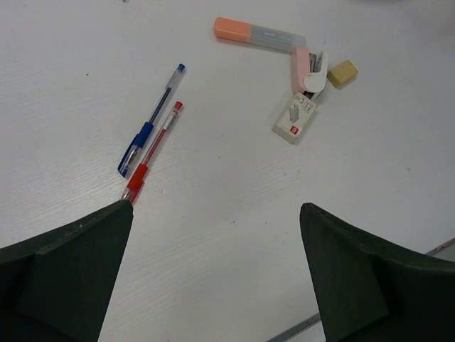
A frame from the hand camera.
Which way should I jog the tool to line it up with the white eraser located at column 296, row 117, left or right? Aligning the TCP with the white eraser located at column 296, row 117 requires a shift to the right.
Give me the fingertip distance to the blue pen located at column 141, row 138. The gap from the gripper tips to the blue pen located at column 141, row 138 is around 182 mm.
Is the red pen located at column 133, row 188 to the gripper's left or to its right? The side of the gripper that the red pen located at column 133, row 188 is on is the left.
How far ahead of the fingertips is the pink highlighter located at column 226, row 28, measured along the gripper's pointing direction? The remaining forward travel before the fingers are even with the pink highlighter located at column 226, row 28 is 268 mm.
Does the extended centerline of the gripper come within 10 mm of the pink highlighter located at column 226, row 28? no
